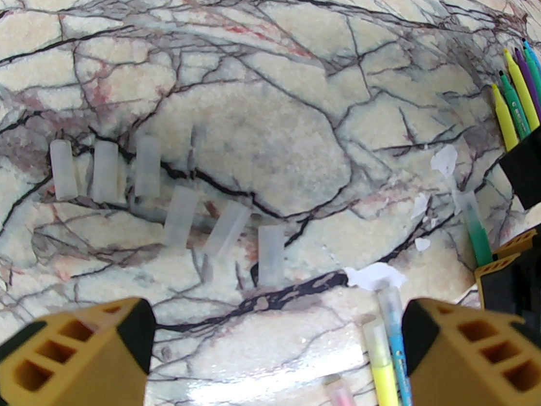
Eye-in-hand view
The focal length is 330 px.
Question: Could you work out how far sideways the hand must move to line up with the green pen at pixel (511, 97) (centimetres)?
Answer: Around 27.6 centimetres to the right.

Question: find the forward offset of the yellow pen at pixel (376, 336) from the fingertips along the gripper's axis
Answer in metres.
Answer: Looks like 0.049 metres.

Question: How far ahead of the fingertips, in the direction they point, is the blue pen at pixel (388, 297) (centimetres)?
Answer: 7.0 centimetres from the fingertips.

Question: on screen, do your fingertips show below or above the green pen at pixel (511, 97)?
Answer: In the 2D image, the fingertips are below the green pen at pixel (511, 97).

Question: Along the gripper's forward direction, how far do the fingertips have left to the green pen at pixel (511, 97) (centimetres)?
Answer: About 21.2 centimetres, forward only.

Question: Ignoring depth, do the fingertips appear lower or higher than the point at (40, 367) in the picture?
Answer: The fingertips are higher in the picture.

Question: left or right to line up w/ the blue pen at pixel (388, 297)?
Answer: From what I can see, right.

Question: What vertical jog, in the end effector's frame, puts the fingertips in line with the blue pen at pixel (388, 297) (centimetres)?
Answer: Move the gripper 9.3 centimetres down.

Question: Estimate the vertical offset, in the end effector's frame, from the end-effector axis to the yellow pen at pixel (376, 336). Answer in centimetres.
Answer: Move 11.3 centimetres down.

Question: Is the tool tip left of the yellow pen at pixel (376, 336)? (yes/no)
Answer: Yes.

